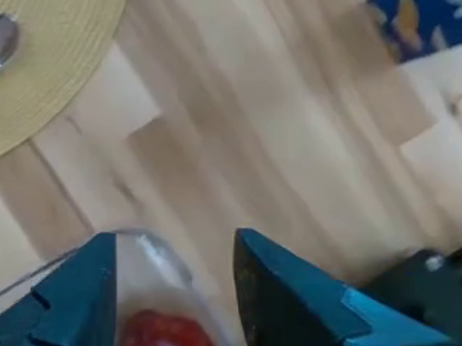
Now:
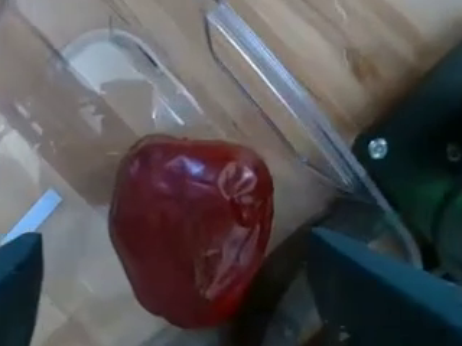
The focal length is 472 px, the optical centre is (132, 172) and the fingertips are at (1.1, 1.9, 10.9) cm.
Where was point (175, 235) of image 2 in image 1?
out of view
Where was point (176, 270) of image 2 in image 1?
out of view
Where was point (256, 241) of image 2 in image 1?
out of view
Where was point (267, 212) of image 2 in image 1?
out of view
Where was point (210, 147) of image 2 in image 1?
[181, 340]
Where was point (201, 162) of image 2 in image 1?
out of view
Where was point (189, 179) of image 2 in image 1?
out of view
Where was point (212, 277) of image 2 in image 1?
out of view
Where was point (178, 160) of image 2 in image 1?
[159, 345]
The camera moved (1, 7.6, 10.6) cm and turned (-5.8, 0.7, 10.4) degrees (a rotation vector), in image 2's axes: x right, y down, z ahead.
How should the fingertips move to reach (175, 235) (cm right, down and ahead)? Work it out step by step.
Match in image 1: out of view, so can't triangulate
Depth by eye ≈ 18.5 cm
Right of the camera = (x − centre x) × depth ÷ focal length = (175 − 132) × 18.5 ÷ 472 = 1.7 cm
Down from the camera = (y − centre y) × depth ÷ focal length = (235 − 172) × 18.5 ÷ 472 = 2.5 cm
Offset = (right, down, depth) − fingertips = (1.7, 2.5, 18.5) − (1.1, 1.9, 10.9) = (0.6, 0.6, 7.6) cm
Between the fingers? no
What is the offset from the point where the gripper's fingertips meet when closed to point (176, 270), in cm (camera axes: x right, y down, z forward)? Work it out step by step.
Match in image 1: out of view, so can't triangulate
Depth by eye ≈ 18.8 cm
Right of the camera = (x − centre x) × depth ÷ focal length = (176 − 132) × 18.8 ÷ 472 = 1.8 cm
Down from the camera = (y − centre y) × depth ÷ focal length = (270 − 172) × 18.8 ÷ 472 = 3.9 cm
Offset = (right, down, depth) − fingertips = (1.8, 3.9, 18.8) − (1.1, 1.9, 10.9) = (0.7, 2.0, 7.9) cm
Between the fingers? no
